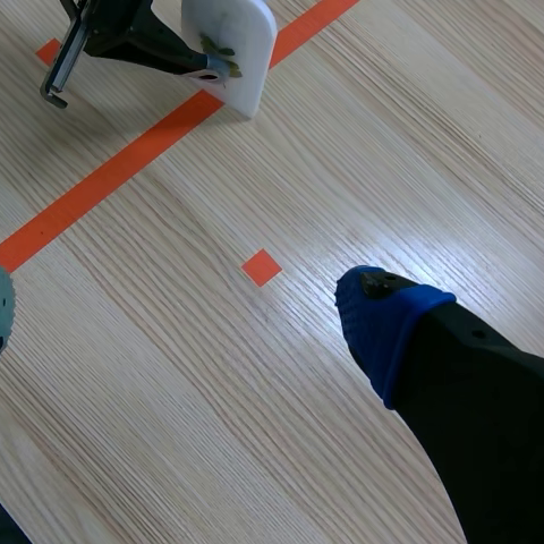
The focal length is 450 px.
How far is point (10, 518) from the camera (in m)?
0.249
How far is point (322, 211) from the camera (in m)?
0.312
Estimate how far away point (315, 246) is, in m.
0.305
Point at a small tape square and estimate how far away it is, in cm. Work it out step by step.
Position in the image: (262, 268)
Opposite edges: (249, 277), (272, 258)
Size in pixels = √((272 − 249)² + (277 − 258)²) = 30 px
Real size ≈ 2.0 cm
Depth = focal length × real size ÷ size in pixels = 450 × 2.0 ÷ 30 = 30.0 cm
